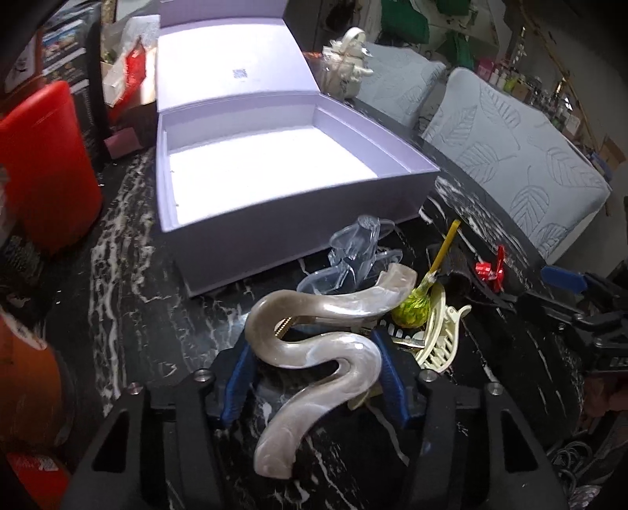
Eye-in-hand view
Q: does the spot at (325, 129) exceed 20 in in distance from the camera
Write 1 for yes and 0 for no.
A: 0
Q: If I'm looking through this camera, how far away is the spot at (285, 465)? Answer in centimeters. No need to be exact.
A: approximately 7 cm
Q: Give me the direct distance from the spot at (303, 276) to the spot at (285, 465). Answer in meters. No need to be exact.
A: approximately 0.12 m
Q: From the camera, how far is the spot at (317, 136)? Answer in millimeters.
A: approximately 300 mm
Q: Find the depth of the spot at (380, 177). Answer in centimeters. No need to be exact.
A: approximately 15 cm
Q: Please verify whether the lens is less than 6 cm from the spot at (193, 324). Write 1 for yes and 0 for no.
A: 0
